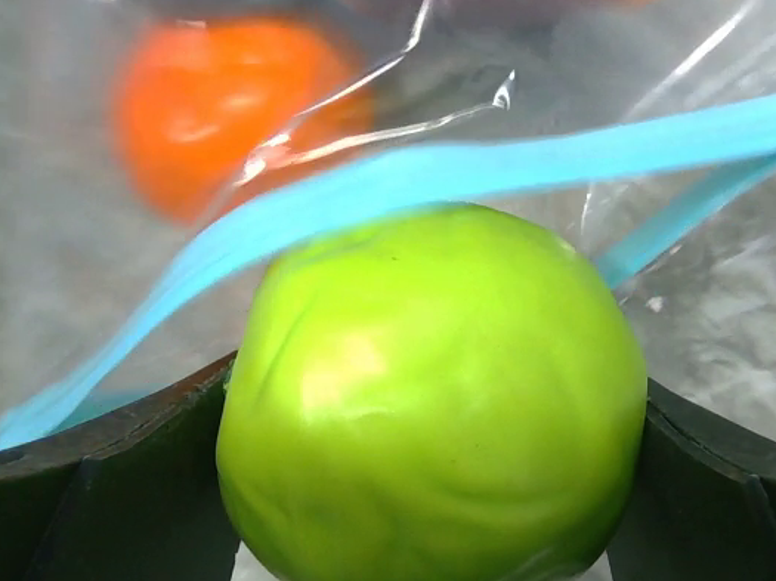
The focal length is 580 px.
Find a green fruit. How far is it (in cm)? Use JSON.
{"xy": [430, 429], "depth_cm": 8.2}
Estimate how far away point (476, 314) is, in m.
0.09
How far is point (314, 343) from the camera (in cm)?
8.6
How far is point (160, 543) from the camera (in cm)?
9.1
